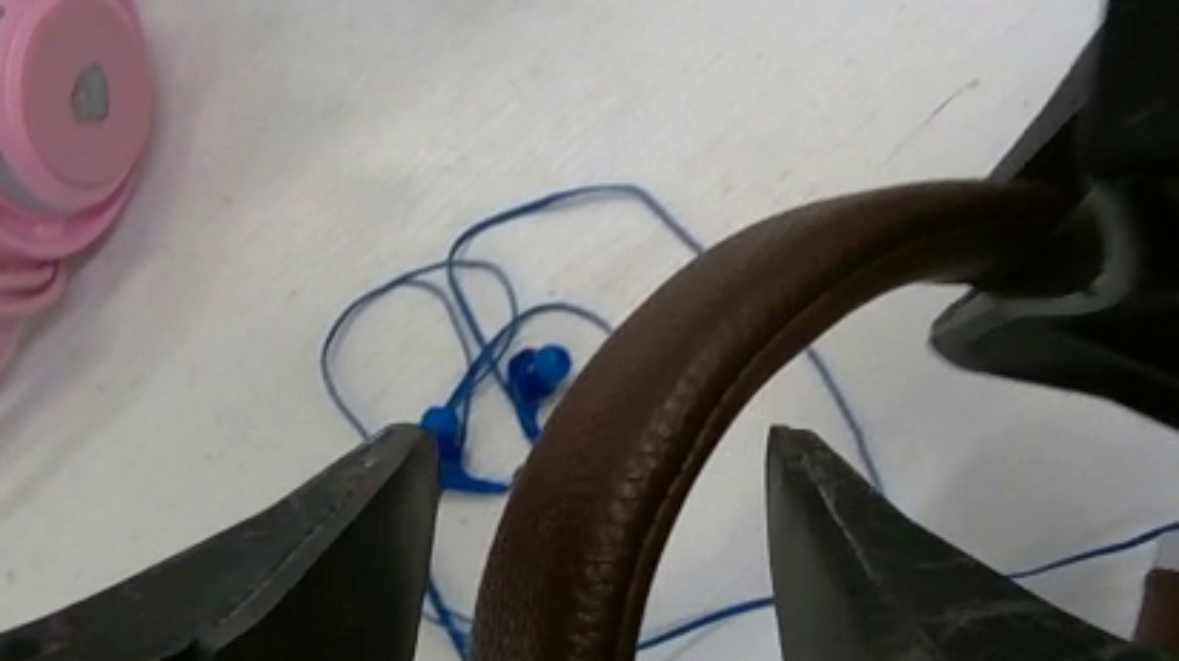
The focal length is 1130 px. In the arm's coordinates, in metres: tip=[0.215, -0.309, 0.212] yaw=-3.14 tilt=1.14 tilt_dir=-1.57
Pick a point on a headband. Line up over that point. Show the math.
Headband: at (605, 576)
Where the gripper would land: (596, 452)
Gap right in the picture ≈ 0.002 m
Gap up in the picture ≈ -0.017 m
Picture right, in the arm's axes = (cos(yaw), sin(yaw)) = (cos(-3.14), sin(-3.14)) = (-1.000, -0.002)
Picture up, in the arm's axes = (-sin(yaw), cos(yaw)) = (0.002, -1.000)
Move = gap right × picture right + gap up × picture up = 0.002 × (-1.000, -0.002) + (-0.017) × (0.002, -1.000) = (-0.002, 0.017) m
Goal = tip + move = (0.215, -0.309) + (-0.002, 0.017) = (0.213, -0.292) m
Length of the move = √((-0.002)² + 0.017²) = 0.017 m
Lined up before moving (within 0.02 m)? 0.017 < 0.02, so yes
